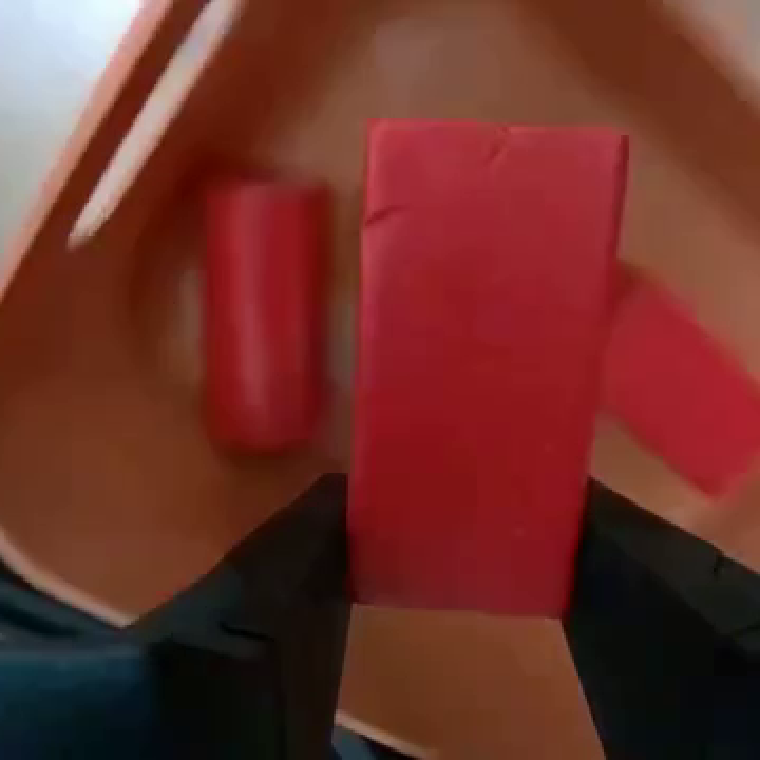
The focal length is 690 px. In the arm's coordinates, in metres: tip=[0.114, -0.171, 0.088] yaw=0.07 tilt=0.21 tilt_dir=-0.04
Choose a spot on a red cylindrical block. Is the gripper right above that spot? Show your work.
Red cylindrical block: at (264, 214)
Going straight down, the gripper lands at: (444, 507)
Offset right in the image ~ -0.023 m
Offset up in the image ~ 0.040 m
Image right, in the arm's axes = (cos(yaw), sin(yaw)) = (cos(0.07), sin(0.07)) = (0.998, 0.070)
Image up, in the arm's axes = (-sin(yaw), cos(yaw)) = (-0.070, 0.998)
Move = offset right * image right + offset up * image up = -0.023 * (0.998, 0.070) + 0.040 * (-0.070, 0.998) = (-0.026, 0.038) m
Target = tip + move = (0.114, -0.171) + (-0.026, 0.038) = (0.088, -0.133) m
Distance to move = sqrt((-0.026)**2 + 0.038**2) = 0.046 m
Lined up (within 0.02 m)? 0.046 >= 0.02, so no
